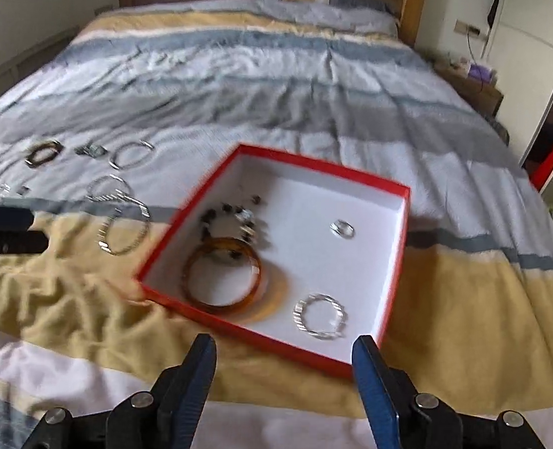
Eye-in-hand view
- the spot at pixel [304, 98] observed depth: 546 mm
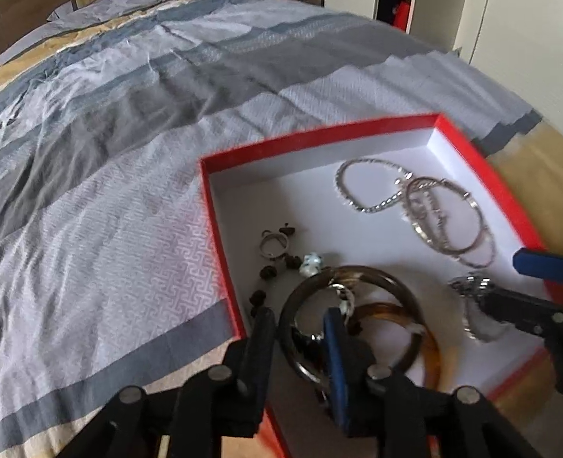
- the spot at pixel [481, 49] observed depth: 777 mm
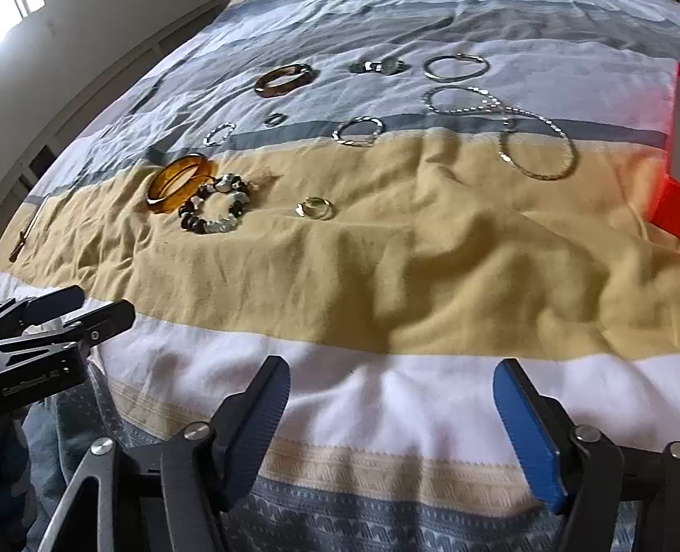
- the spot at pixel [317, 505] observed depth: 123 mm
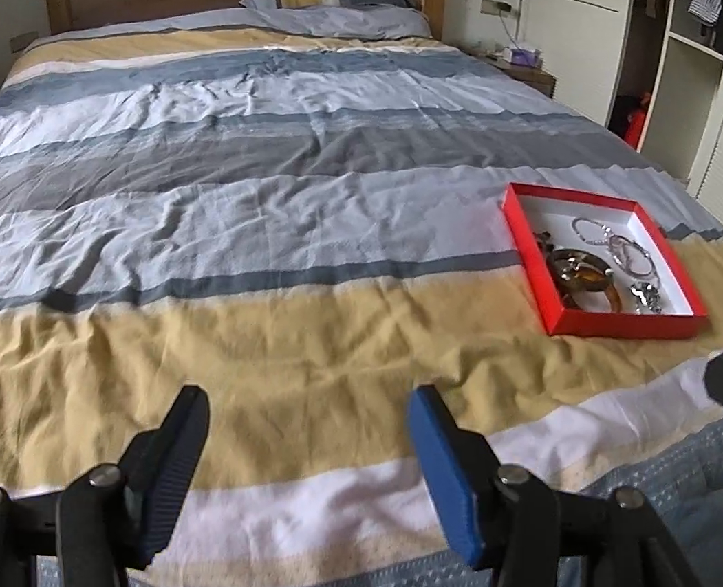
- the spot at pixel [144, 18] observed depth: 1377 mm
